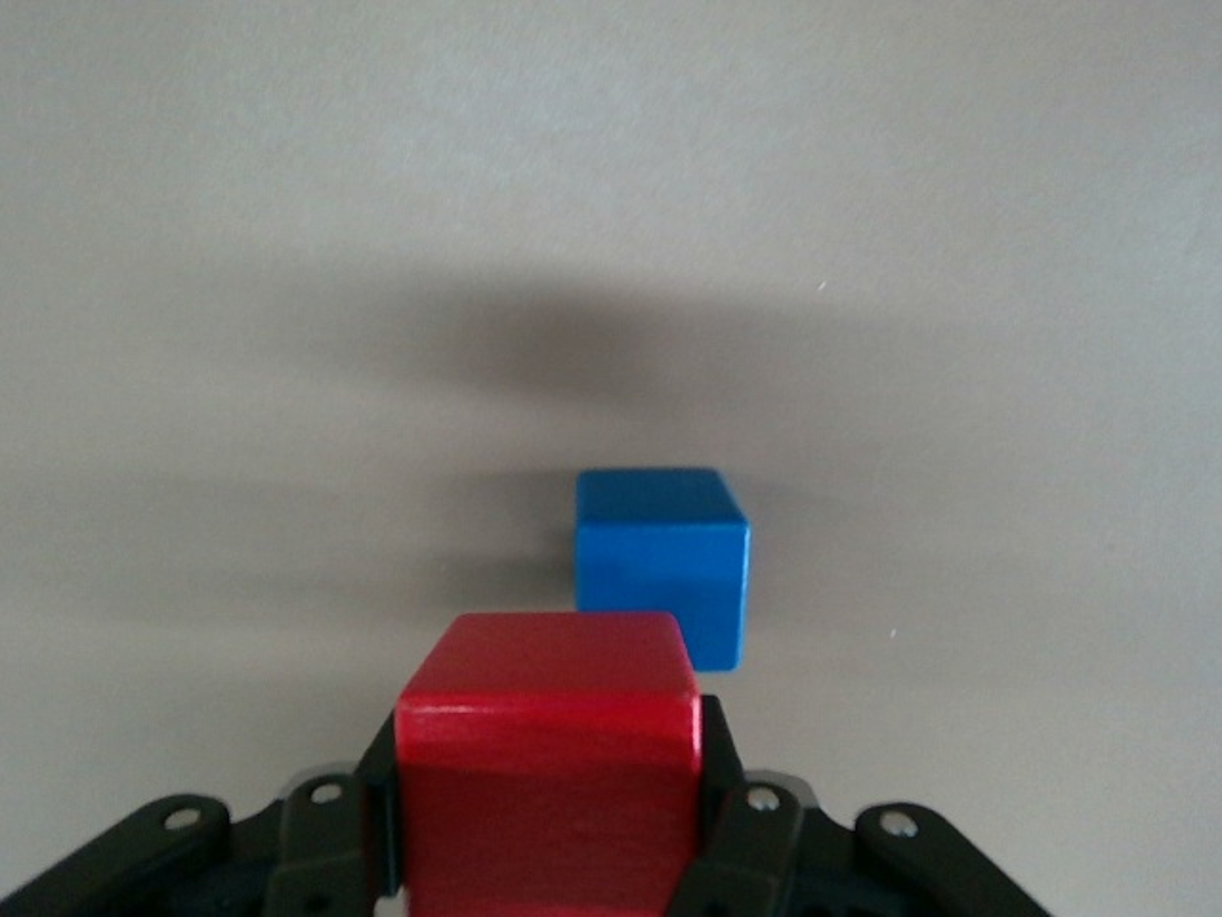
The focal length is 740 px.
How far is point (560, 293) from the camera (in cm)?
23.3
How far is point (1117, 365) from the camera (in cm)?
24.9
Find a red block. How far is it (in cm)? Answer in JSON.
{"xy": [548, 726], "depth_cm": 12.5}
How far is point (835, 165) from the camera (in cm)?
22.5
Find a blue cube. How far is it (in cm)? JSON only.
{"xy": [663, 533], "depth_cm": 21.0}
